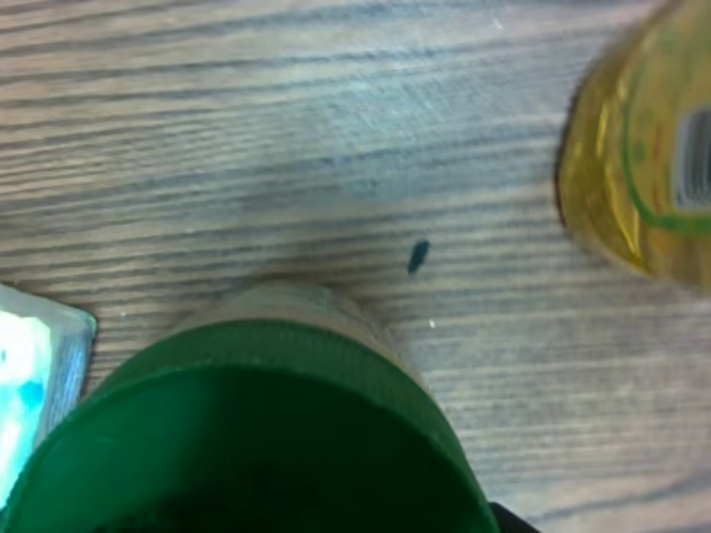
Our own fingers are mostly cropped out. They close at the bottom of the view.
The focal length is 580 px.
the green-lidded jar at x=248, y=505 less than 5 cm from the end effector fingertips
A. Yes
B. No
A
